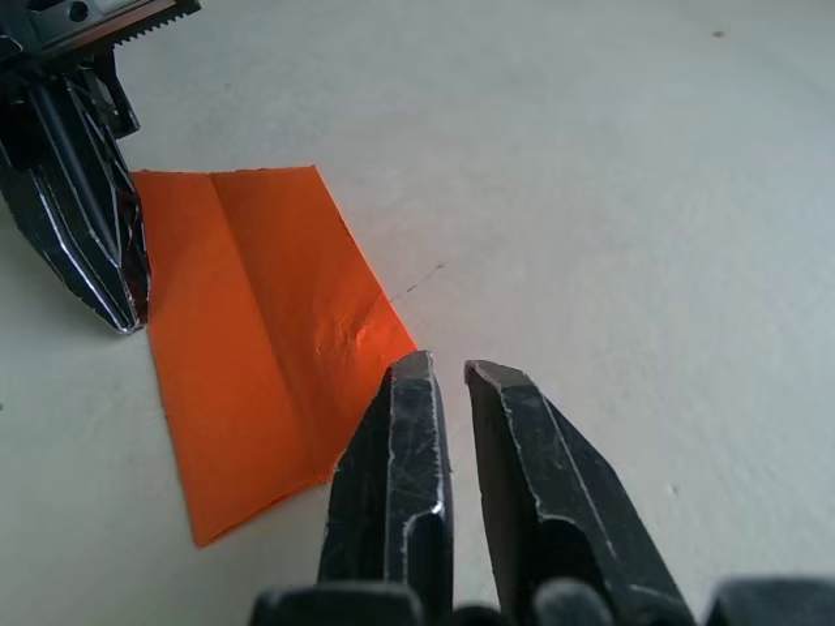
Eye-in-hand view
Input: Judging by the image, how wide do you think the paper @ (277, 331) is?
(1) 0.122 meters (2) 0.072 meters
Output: (2) 0.072 meters
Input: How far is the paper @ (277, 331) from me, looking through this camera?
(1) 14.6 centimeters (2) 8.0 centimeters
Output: (1) 14.6 centimeters
